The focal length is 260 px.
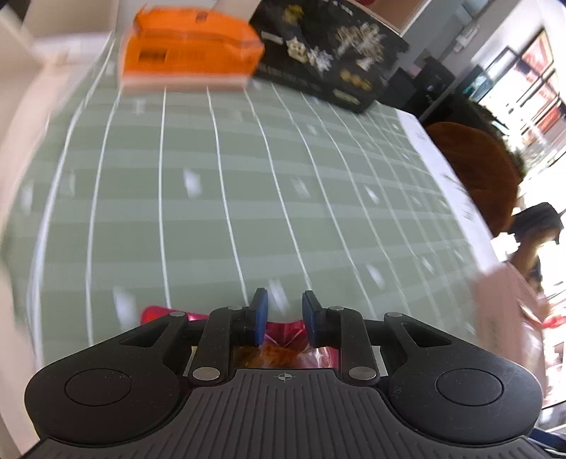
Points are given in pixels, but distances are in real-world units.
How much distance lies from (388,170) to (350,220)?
150 mm

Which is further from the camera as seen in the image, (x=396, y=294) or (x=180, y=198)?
(x=396, y=294)

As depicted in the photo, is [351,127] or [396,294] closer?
[396,294]

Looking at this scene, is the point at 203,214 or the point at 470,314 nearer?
the point at 203,214

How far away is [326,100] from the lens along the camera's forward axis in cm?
37.0

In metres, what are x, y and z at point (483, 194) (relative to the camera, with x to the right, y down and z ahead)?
(0.736, -0.147, 0.764)

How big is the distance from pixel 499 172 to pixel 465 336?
86.1 centimetres

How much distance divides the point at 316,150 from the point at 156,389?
0.907ft

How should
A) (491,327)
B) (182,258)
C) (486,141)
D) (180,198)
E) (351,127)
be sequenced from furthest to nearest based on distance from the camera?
(486,141)
(351,127)
(491,327)
(180,198)
(182,258)

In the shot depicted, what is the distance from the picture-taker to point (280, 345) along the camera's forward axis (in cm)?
13.3

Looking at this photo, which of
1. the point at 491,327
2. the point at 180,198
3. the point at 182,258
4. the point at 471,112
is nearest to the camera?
the point at 182,258

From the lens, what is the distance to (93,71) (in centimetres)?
20.3

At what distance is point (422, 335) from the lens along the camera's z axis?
0.079m

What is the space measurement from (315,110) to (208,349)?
34.6 centimetres

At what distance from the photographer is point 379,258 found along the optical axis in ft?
0.791

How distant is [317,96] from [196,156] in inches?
9.66

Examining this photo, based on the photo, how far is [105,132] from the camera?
6.91 inches

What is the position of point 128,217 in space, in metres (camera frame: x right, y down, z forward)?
(-0.102, -0.011, 0.154)

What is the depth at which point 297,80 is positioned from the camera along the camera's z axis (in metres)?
0.335

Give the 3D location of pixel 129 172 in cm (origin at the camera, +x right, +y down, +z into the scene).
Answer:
(-11.5, -4.6, 16.9)

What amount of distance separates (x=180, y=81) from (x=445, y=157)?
39.73 inches

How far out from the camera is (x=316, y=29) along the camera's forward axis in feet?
0.909

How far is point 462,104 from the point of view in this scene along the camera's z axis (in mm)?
1638
